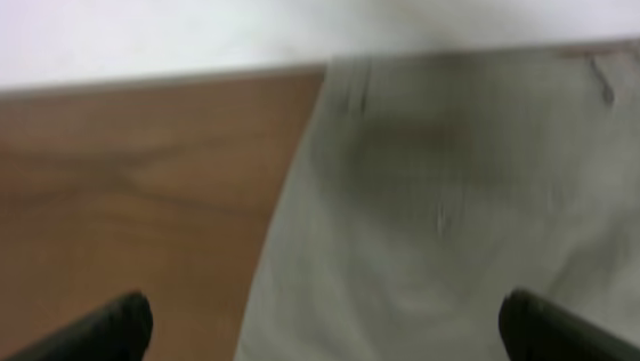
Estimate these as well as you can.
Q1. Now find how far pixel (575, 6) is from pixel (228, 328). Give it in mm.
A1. about 324 mm

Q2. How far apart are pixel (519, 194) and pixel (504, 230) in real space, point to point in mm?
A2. about 27 mm

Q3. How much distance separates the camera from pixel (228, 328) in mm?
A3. about 270 mm

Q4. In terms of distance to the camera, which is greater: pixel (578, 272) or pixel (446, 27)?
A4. pixel (446, 27)

